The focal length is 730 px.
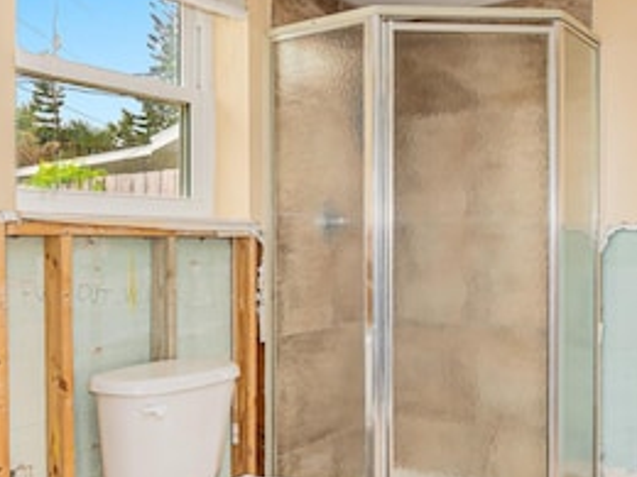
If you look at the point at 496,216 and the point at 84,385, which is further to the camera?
the point at 496,216

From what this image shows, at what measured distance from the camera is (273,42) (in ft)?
8.81

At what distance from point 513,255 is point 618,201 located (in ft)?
1.93

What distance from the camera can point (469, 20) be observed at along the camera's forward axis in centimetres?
251

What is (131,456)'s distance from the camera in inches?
76.9

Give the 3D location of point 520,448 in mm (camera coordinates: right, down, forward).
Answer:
(689, 731, 2556)

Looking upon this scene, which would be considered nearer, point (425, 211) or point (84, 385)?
point (84, 385)

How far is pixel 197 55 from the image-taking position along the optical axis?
254 cm

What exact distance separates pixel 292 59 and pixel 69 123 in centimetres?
89

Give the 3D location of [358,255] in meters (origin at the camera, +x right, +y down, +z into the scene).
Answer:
(0.13, 0.06, 2.50)

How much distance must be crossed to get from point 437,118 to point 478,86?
19 centimetres

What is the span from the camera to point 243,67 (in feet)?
8.48

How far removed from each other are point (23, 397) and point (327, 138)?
1.33 metres

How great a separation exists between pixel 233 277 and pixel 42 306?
75 centimetres

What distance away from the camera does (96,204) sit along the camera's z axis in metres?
2.18

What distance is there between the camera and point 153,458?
1970mm

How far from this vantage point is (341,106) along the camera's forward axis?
2562 mm

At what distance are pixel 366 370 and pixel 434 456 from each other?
0.40 metres

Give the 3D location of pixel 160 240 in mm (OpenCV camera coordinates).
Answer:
(-507, 10, 2285)

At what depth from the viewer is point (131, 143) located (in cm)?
232

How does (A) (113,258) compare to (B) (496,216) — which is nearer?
(A) (113,258)
